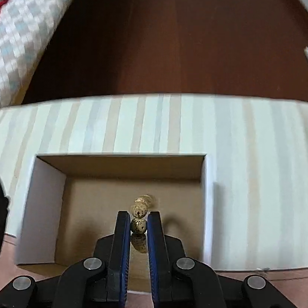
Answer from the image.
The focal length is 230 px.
Estimate depth: the spot at x=270, y=23. In metres, please. Answer: 0.943
Estimate depth: the spot at x=265, y=110. In metres, please. Answer: 0.277
Estimate depth: the spot at x=277, y=15. In metres, please. Answer: 0.963
Estimate depth: the spot at x=245, y=214. In metres, please. Answer: 0.234
Estimate depth: the spot at x=263, y=222. In metres, please. Answer: 0.227
Estimate depth: the spot at x=296, y=216. In metres, please. Answer: 0.221
